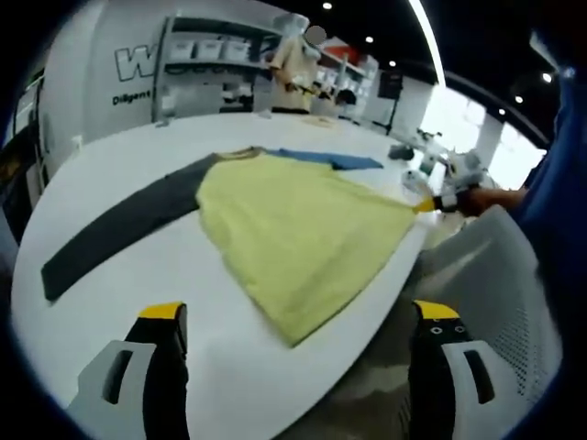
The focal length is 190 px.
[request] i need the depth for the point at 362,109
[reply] 421.2 centimeters.
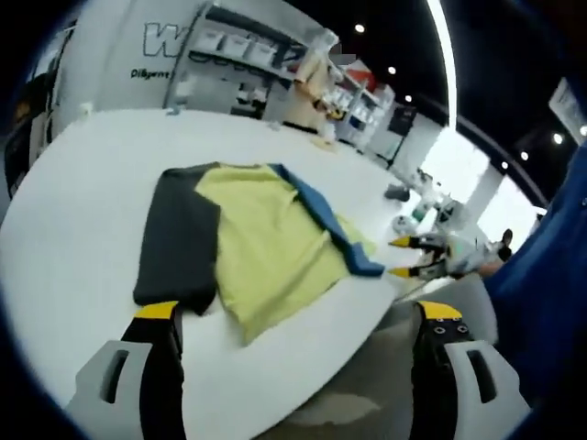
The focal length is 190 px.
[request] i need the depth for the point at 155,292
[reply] 15.0 centimeters.
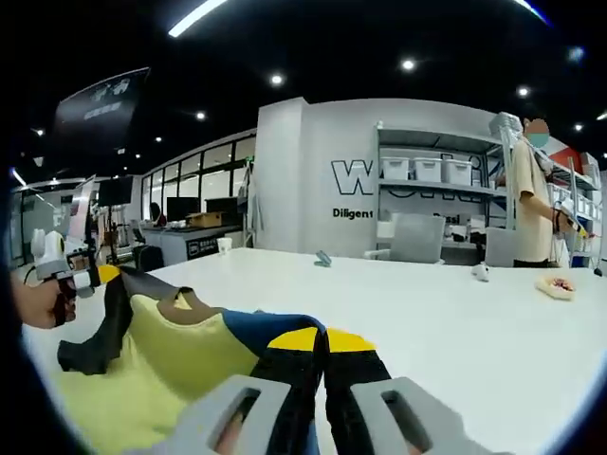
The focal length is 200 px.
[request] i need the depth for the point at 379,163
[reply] 200.4 centimeters.
